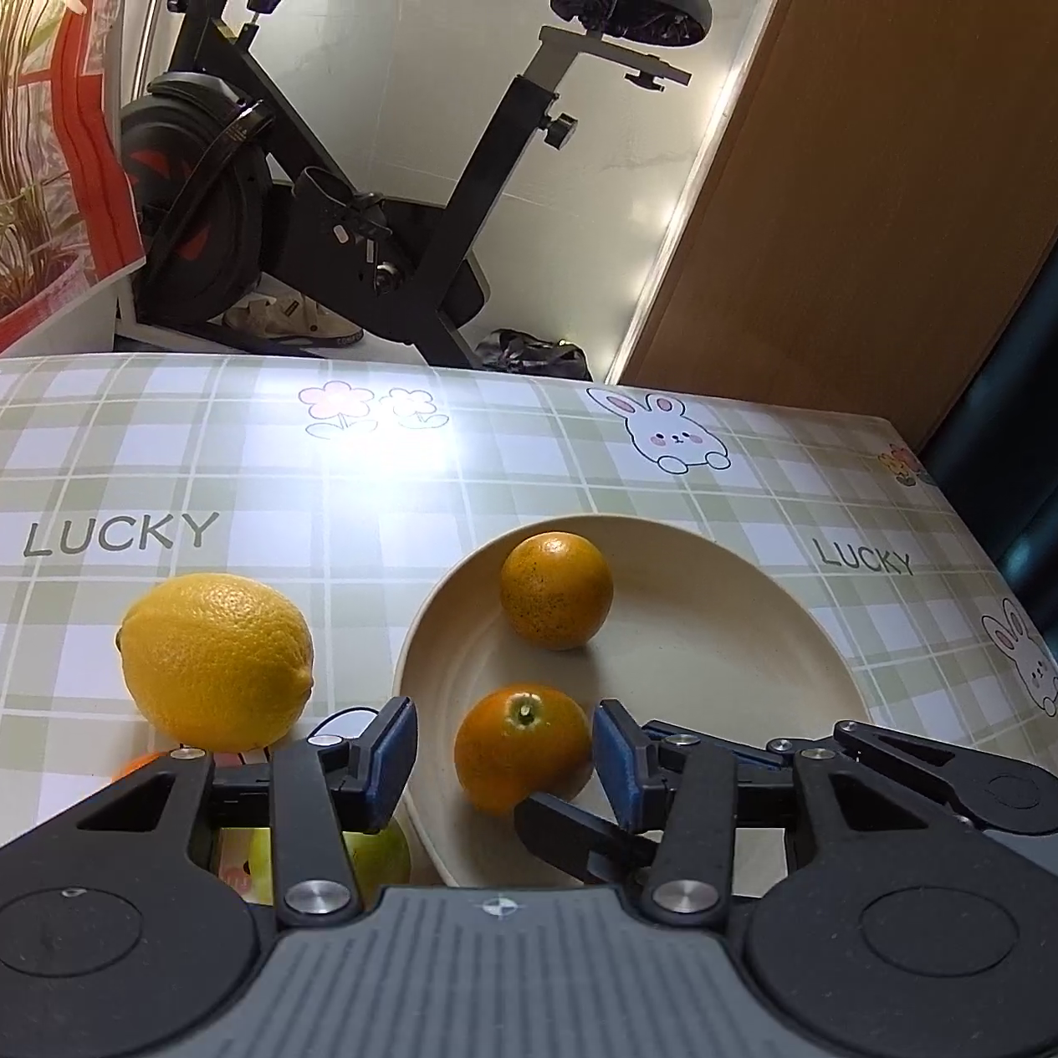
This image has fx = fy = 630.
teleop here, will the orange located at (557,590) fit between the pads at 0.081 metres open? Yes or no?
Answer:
yes
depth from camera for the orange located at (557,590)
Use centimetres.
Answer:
20.7
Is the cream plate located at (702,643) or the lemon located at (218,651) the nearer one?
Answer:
lemon
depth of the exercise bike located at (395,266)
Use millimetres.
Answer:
833
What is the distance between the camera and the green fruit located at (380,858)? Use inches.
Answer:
5.5
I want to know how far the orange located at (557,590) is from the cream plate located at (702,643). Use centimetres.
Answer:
8.1
